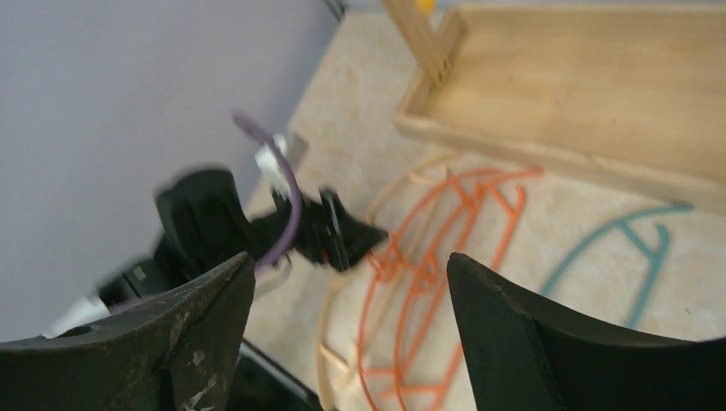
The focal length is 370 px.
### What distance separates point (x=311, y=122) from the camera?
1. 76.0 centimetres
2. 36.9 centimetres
1

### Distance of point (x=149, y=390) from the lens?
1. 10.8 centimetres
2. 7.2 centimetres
2

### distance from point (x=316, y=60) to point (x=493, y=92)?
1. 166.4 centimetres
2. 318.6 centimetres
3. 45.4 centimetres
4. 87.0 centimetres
3

